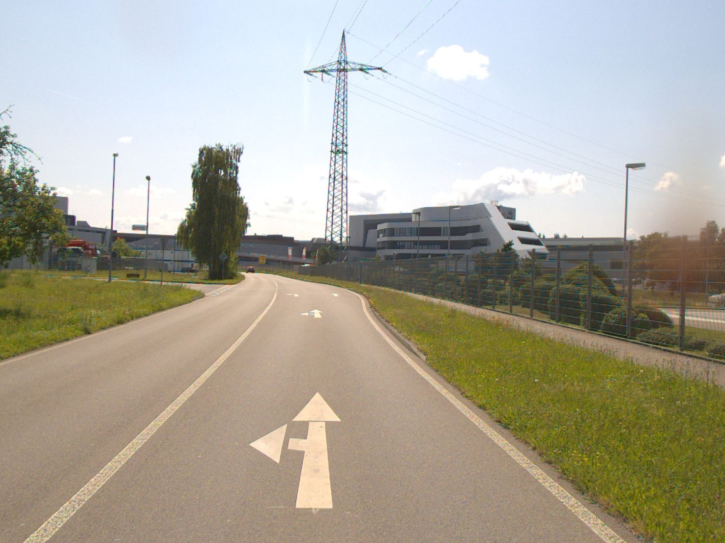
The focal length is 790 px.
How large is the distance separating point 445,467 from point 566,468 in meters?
0.98

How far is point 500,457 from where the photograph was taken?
21.9 feet

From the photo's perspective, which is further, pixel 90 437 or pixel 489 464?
pixel 90 437

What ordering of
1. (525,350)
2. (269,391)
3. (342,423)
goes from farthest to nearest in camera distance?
(525,350)
(269,391)
(342,423)

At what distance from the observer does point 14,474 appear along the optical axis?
19.5 ft

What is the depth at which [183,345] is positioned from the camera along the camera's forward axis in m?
15.9

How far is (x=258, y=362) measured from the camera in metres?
13.3

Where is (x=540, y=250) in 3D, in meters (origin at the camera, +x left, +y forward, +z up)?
(-5.52, 24.66, 0.63)

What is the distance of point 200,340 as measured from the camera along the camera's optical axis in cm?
1707

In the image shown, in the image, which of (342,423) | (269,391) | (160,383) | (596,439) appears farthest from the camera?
(160,383)

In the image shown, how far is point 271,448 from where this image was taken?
6904mm

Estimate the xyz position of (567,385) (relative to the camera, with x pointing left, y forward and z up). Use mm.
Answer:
(-2476, 9637, -1310)

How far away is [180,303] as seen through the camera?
31597 millimetres

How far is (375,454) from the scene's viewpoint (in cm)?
675

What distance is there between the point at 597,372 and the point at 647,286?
21.2 ft

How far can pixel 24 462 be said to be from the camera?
6.26 m

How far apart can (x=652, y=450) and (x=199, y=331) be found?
14134 millimetres

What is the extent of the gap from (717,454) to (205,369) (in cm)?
792

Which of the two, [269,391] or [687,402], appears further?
[269,391]

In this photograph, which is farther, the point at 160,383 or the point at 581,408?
the point at 160,383

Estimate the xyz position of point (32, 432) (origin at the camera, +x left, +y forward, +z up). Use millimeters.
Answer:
(3116, 7446, -1456)

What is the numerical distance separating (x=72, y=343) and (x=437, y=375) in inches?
323

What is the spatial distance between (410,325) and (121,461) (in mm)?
13042
